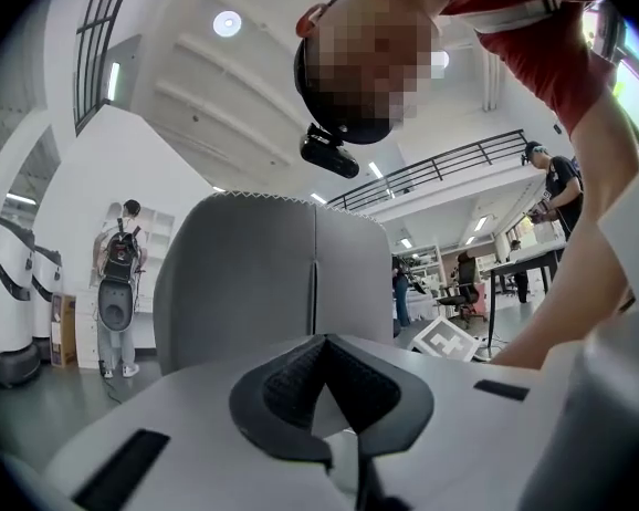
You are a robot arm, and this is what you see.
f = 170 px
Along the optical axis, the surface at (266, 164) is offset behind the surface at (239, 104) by 7.3 ft.
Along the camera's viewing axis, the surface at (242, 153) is 16.5 ft out.
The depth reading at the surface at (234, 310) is 0.5 ft.
